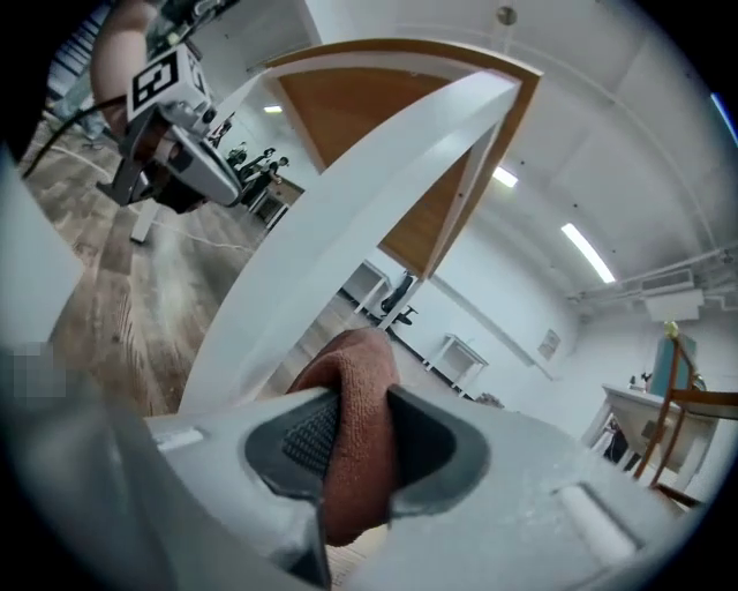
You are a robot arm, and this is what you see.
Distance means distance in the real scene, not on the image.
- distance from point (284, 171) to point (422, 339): 621 cm.
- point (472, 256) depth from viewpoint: 314 cm.
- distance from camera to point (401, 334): 332 cm.
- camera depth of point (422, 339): 323 cm.
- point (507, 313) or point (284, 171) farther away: Point (284, 171).
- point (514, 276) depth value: 292 cm.
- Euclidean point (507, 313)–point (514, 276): 77 cm.
